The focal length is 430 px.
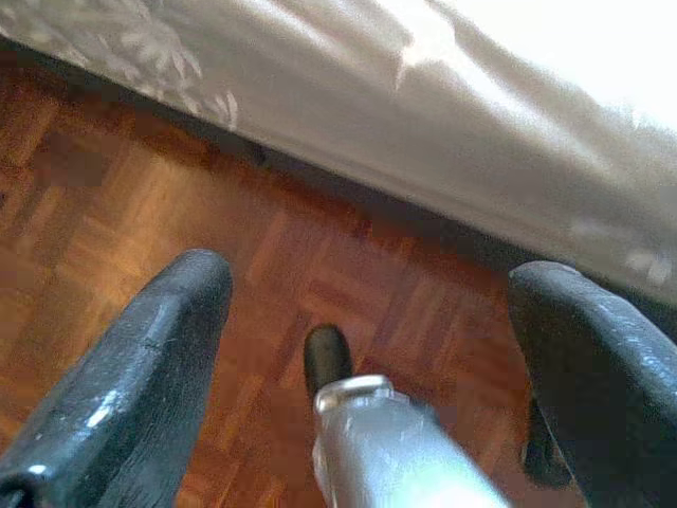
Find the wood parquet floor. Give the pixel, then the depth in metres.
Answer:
[117,211], 0.697 metres

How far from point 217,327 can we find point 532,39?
0.28 m

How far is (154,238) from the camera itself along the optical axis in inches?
27.19

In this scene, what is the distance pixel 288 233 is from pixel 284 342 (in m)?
0.17

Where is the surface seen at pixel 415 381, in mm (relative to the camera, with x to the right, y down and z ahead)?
(114, 200, 672)

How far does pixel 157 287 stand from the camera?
77 mm

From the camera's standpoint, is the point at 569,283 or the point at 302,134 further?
the point at 302,134

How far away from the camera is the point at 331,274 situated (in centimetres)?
68.5

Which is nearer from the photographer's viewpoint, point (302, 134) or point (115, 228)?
point (302, 134)

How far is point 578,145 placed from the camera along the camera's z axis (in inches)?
11.47

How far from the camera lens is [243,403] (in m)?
0.67

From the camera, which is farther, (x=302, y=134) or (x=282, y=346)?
(x=282, y=346)

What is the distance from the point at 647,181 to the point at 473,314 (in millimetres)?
411

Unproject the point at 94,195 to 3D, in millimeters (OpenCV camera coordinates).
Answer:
(-414, -100, 701)

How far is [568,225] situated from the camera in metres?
0.38

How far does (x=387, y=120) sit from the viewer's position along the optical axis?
0.34 m

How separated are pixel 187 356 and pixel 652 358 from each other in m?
0.07

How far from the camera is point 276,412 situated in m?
0.67
